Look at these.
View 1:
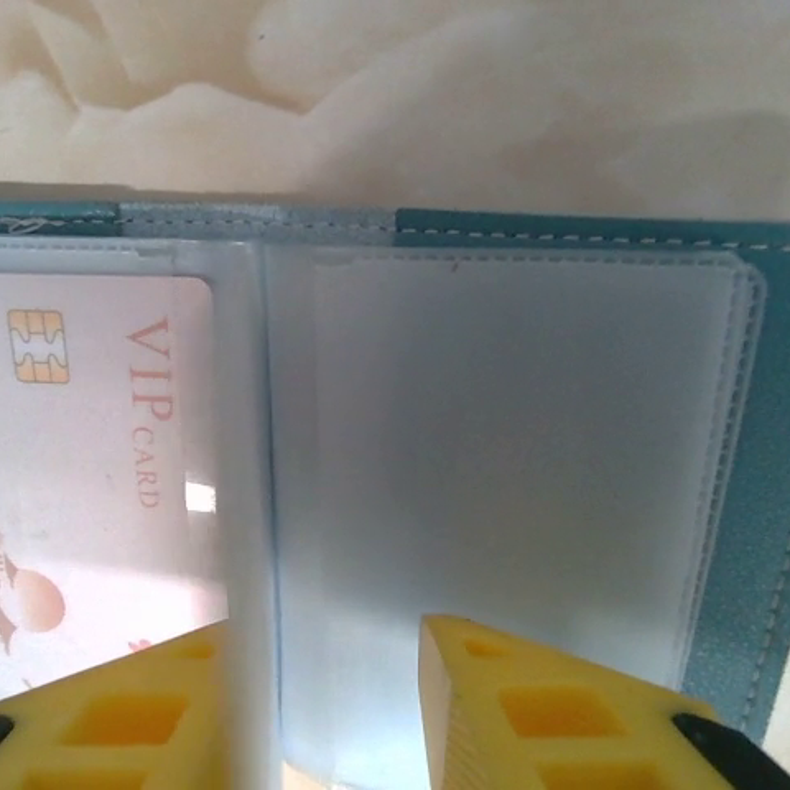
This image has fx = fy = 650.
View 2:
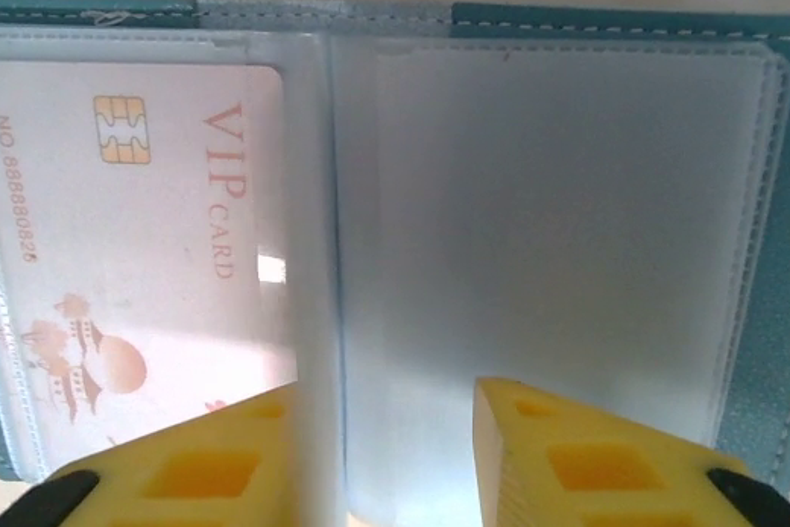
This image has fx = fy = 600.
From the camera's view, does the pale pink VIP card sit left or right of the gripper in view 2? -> left
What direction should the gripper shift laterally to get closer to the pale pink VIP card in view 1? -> left
